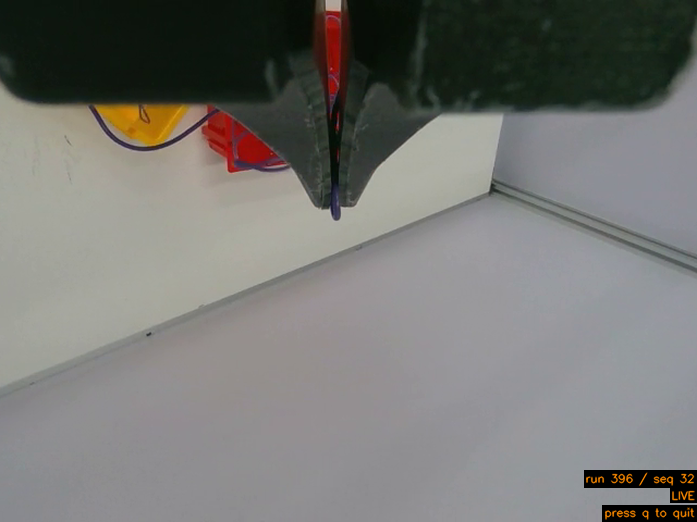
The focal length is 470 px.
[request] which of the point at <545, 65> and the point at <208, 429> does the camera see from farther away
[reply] point at <208, 429>
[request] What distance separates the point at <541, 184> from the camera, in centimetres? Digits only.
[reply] 101.9
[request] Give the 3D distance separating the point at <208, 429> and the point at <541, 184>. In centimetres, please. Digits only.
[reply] 82.6
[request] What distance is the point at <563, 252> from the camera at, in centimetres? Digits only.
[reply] 89.6
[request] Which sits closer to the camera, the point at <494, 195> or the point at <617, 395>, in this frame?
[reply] point at <617, 395>
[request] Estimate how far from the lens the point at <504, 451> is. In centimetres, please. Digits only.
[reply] 54.5
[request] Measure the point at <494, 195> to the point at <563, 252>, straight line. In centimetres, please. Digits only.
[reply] 23.7
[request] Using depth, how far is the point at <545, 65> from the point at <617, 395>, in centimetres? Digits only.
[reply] 70.0
